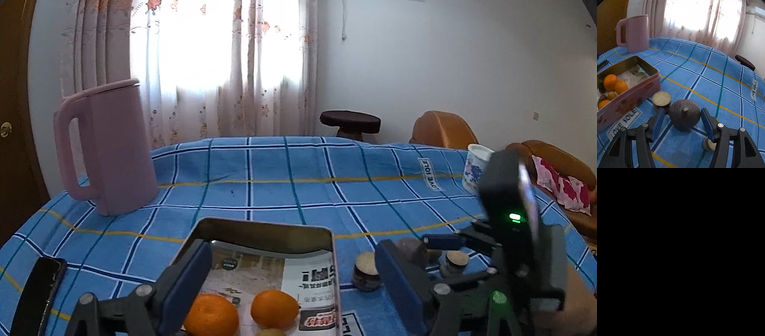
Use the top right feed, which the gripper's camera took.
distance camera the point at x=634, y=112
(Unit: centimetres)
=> ~13.2 cm
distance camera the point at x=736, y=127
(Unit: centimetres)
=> ~12.3 cm
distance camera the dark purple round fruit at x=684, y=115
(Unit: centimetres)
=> ~9.7 cm
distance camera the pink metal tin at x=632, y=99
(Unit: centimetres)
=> ~12.8 cm
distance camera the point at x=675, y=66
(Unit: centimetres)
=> ~27.3 cm
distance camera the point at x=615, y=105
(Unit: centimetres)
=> ~9.9 cm
